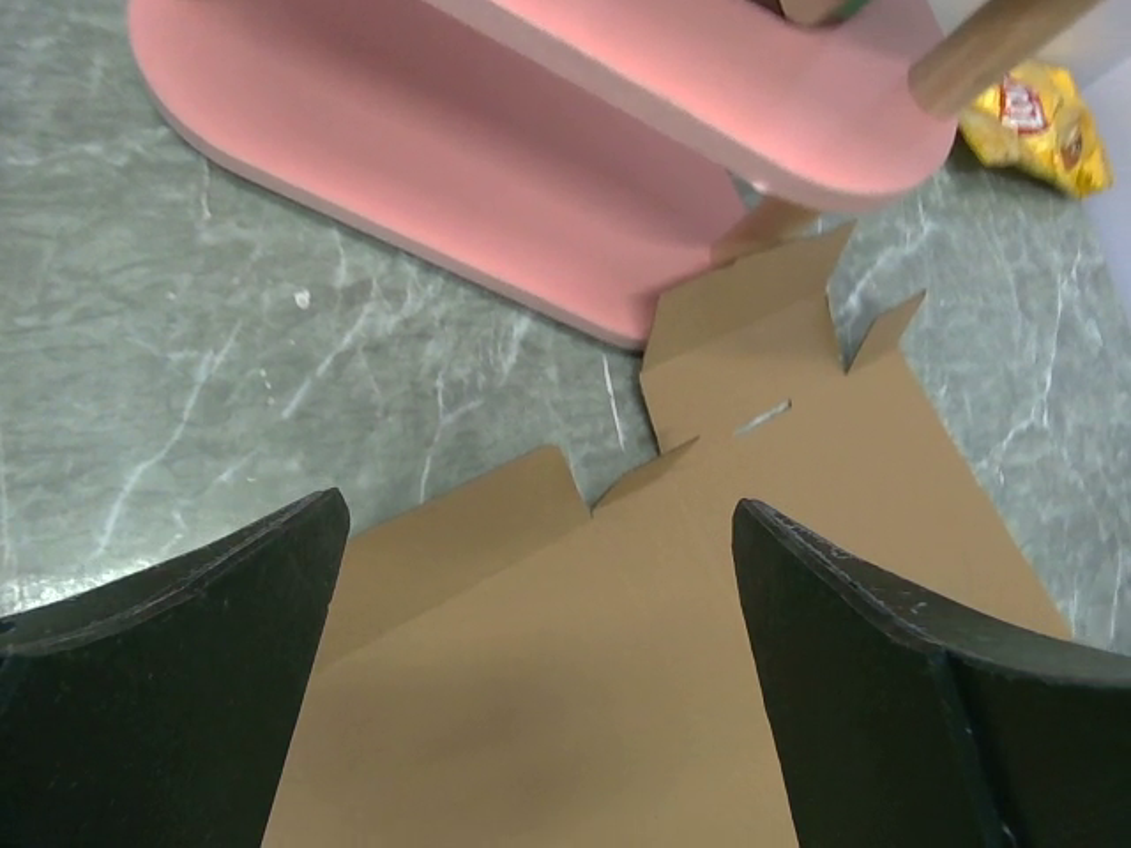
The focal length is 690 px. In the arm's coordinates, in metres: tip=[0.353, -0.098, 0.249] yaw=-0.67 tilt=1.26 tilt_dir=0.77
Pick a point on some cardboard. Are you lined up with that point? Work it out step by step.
Cardboard: pixel (536, 679)
Spot straight below the gripper: (381, 607)
Offset right in the picture ~ 0.086 m
Offset up in the picture ~ -0.033 m
Picture right, in the arm's axes = (cos(yaw), sin(yaw)) = (cos(-0.67), sin(-0.67)) = (0.784, -0.621)
Picture up, in the arm's axes = (-sin(yaw), cos(yaw)) = (0.621, 0.784)
Move = offset right * picture right + offset up * picture up = 0.086 * (0.784, -0.621) + (-0.033) * (0.621, 0.784) = (0.047, -0.079) m
Target = tip + move = (0.353, -0.098) + (0.047, -0.079) = (0.400, -0.177) m
Length of the move = sqrt(0.047**2 + (-0.079)**2) = 0.092 m
Lined up (within 0.02 m)? 0.092 >= 0.02, so no
